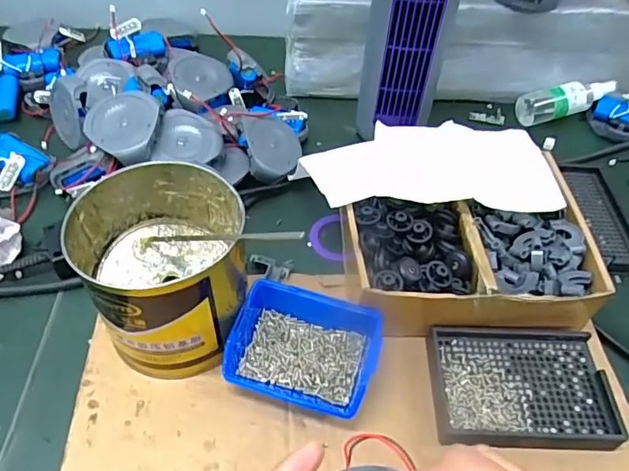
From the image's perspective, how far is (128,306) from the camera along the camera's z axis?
0.329 meters

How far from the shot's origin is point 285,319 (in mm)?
425

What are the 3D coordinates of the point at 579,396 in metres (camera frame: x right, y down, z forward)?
(0.210, 0.127, 0.395)

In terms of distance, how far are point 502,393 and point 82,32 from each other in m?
0.702

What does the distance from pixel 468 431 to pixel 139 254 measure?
0.291 meters

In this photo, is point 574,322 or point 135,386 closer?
point 135,386

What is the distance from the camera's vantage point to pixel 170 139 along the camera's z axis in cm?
51.3

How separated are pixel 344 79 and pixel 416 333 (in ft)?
1.178

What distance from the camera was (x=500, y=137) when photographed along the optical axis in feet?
1.661

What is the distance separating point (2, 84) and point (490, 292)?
0.604 metres

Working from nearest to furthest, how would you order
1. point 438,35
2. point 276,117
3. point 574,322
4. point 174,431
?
point 174,431
point 574,322
point 438,35
point 276,117

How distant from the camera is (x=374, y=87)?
1.786 ft

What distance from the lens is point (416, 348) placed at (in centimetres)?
42.6

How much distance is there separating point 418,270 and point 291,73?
346 millimetres

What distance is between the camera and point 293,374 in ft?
1.300

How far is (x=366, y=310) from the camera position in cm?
39.4

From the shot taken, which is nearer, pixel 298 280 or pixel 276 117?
pixel 298 280

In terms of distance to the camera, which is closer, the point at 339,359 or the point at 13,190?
the point at 339,359

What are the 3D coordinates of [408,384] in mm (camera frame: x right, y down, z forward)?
(77, 122, 408)

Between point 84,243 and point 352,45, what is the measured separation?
1.321ft

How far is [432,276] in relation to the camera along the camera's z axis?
0.410 meters

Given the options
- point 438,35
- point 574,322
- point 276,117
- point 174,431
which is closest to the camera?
point 174,431

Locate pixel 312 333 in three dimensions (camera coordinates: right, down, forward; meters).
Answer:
(-0.002, 0.082, 0.422)
